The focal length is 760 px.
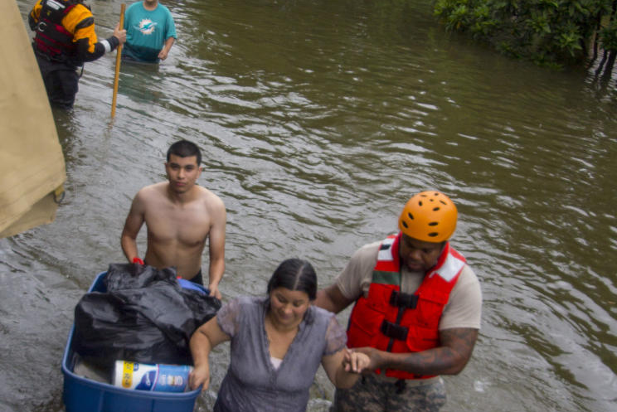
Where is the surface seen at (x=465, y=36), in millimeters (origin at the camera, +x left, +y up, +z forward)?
(-4419, 4762, 21570)

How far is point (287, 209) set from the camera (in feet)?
29.1

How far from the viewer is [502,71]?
18204 millimetres

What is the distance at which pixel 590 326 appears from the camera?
7372 mm

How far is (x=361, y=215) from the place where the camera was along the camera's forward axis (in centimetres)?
907

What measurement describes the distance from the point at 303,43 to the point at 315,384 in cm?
1224

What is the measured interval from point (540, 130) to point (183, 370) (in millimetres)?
11032

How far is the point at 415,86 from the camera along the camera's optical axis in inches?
602

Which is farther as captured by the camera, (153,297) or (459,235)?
(459,235)

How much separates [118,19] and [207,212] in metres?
11.1

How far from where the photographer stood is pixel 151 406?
388cm

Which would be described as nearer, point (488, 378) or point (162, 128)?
point (488, 378)

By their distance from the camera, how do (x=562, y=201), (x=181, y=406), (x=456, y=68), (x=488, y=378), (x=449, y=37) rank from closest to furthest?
(x=181, y=406)
(x=488, y=378)
(x=562, y=201)
(x=456, y=68)
(x=449, y=37)

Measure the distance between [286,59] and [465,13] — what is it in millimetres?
7828

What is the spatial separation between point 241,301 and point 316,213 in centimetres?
481

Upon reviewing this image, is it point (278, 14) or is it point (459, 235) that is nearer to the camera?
point (459, 235)

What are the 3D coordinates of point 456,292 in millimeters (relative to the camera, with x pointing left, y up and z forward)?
(-841, -491, 4330)

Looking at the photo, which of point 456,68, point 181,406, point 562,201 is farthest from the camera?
point 456,68

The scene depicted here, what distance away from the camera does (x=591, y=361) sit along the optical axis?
22.4 feet

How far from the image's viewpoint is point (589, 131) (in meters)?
14.1

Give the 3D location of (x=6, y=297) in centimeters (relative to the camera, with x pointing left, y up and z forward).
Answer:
(249, -75, 613)

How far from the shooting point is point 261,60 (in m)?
14.9

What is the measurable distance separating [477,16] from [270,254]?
15.0 meters
